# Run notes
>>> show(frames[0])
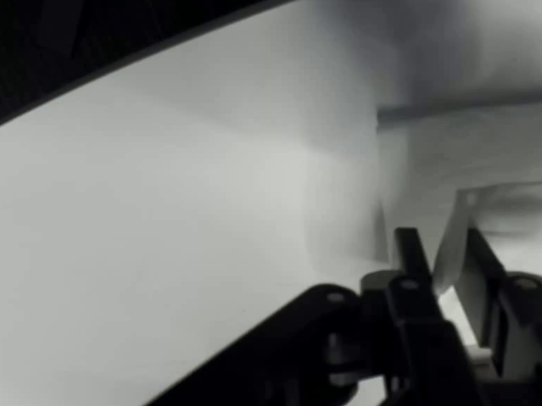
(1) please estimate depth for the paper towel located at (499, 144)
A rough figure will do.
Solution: 166 millimetres or so.
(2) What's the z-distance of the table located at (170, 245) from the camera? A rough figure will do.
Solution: That's 246 millimetres.
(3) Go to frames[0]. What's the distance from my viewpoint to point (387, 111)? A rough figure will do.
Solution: Somewhere near 190 millimetres.
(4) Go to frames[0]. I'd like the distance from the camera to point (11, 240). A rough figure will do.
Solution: About 255 millimetres.
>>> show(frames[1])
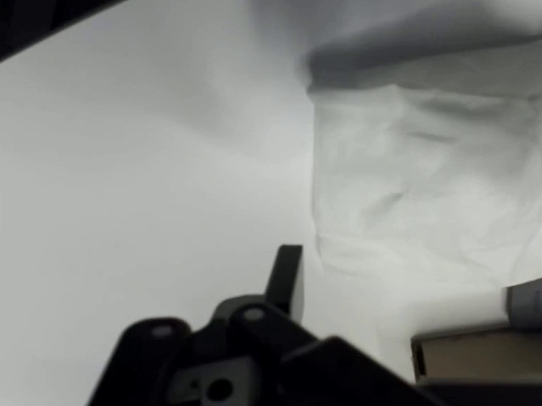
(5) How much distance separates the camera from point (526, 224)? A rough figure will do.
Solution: Close to 174 millimetres.
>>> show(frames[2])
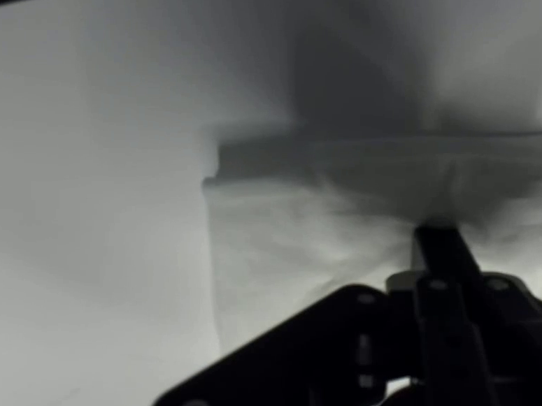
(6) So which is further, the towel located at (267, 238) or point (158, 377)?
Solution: That would be point (158, 377).
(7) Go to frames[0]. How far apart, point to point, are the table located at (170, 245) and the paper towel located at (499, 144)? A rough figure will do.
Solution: About 152 millimetres, straight-line.
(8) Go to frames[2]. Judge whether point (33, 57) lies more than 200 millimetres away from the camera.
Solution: No
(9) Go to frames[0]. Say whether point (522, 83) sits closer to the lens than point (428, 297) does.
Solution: No
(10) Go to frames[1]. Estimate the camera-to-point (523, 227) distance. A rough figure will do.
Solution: 175 millimetres.
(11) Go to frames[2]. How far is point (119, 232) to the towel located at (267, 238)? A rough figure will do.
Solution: ~48 millimetres
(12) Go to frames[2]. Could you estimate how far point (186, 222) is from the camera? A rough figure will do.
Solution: I'd say 172 millimetres.
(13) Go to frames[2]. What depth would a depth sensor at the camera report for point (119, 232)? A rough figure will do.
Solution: Its depth is about 175 millimetres.
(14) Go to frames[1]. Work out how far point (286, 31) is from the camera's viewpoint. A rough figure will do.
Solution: 184 millimetres or so.
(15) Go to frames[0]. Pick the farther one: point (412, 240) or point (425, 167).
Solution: The farther one is point (425, 167).
